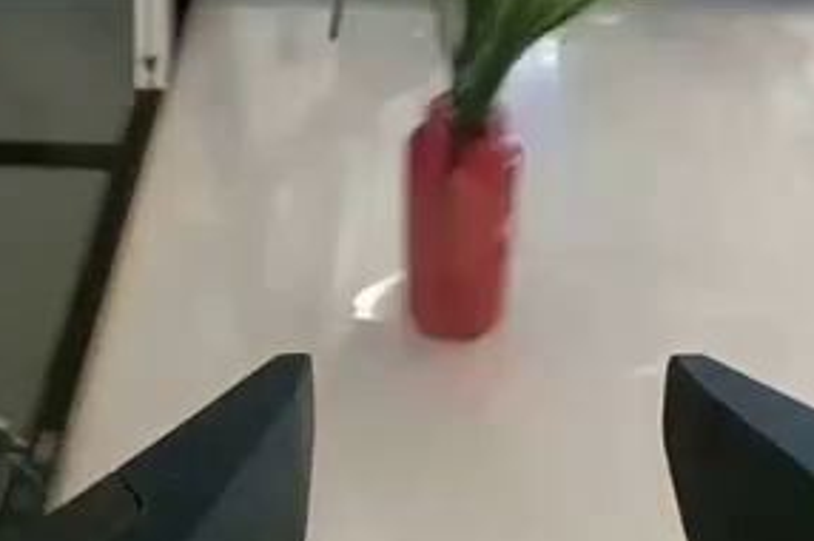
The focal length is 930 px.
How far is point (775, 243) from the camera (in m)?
0.521
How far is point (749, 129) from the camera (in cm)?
58.2
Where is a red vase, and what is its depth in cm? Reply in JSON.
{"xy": [459, 169], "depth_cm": 39.8}
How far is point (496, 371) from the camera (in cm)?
46.8
